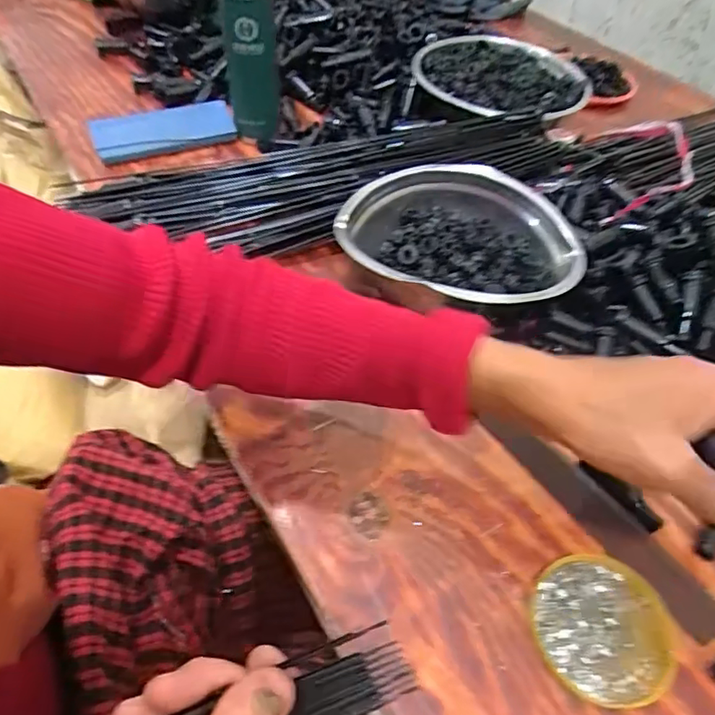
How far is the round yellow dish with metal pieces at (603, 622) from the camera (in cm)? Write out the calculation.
Edges: (603, 555), (603, 707)
Real span: about 9.3 cm
Apparent span = 707 - 555 = 152 px
Focal length: about 530 px
Depth = focal length * real span / apparent span = 530 * 9.3 / 152 = 32.4 cm
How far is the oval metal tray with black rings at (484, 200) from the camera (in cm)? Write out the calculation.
Edges: (349, 198), (586, 272)
Real span: about 22.9 cm
Apparent span = sqrt((586 - 349)^2 + (272 - 198)^2) = 248 px
Depth = focal length * real span / apparent span = 530 * 22.9 / 248 = 48.9 cm
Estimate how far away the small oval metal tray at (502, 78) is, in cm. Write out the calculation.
Edges: (412, 75), (590, 81)
Real span: about 23.2 cm
Apparent span = sqrt((590 - 412)^2 + (81 - 75)^2) = 178 px
Depth = focal length * real span / apparent span = 530 * 23.2 / 178 = 69.1 cm
